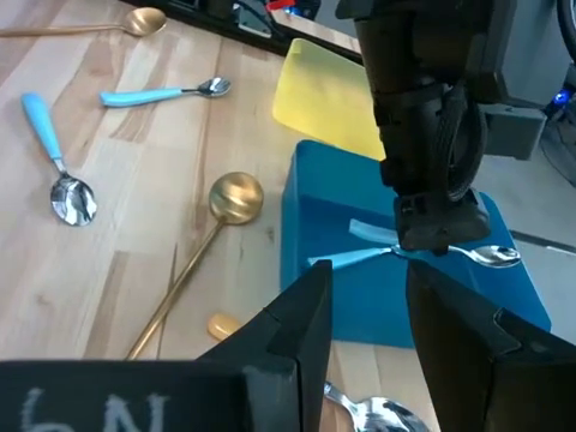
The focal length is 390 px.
Which way is the blue-handled spoon at [72, 198] from the fingertips, left or right, and how far (mm)? Digits only. Count right as positive.
Answer:
-227
How far forward until the jaws are level with the blue-handled spoon at [72, 198] (mm)? Digits only.
Answer:
198
